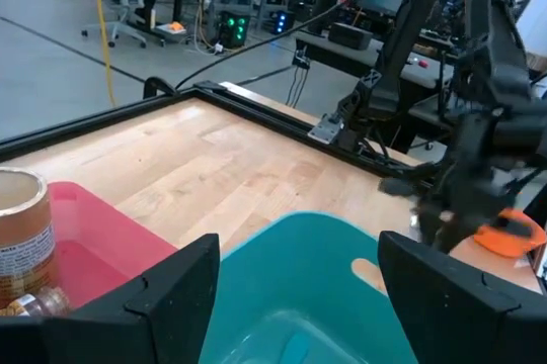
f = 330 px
The along-axis distance from the fingertips to the labelled can at pixel <1, 236> works out to 9.8 cm.
To reach the labelled can at pixel <1, 236>, the hand has to go left.
